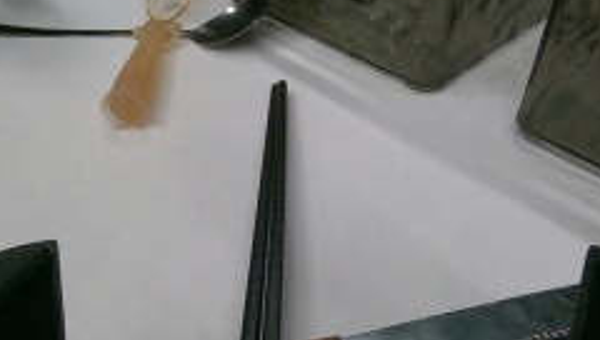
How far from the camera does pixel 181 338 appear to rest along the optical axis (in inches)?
6.43

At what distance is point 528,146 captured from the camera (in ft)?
0.725

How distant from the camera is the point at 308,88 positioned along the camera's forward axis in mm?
259

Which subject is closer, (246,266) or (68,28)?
(246,266)

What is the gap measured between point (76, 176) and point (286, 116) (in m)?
0.094

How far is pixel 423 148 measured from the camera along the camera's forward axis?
223 millimetres

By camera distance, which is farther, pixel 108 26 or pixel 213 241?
pixel 108 26

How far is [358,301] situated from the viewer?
0.171 meters

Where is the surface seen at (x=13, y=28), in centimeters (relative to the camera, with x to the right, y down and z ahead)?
(-17.4, -8.6, 32.6)

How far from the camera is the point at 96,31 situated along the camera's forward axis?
0.316 meters

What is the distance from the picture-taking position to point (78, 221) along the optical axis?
204 millimetres

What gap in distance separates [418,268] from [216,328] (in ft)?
0.225

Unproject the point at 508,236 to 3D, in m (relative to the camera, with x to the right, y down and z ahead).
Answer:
(0.070, 0.023, 0.188)

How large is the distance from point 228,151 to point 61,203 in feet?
0.234

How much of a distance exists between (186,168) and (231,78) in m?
0.066

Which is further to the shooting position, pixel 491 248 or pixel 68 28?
pixel 68 28

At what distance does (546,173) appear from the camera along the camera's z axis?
0.210 m

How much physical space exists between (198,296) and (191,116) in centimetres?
10.1

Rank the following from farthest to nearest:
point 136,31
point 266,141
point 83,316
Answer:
1. point 136,31
2. point 266,141
3. point 83,316

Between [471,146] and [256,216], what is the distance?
0.092m

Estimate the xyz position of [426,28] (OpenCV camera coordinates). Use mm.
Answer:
(51, -57, 234)

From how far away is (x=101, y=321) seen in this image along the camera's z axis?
0.169m

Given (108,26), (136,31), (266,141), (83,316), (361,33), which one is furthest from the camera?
(108,26)
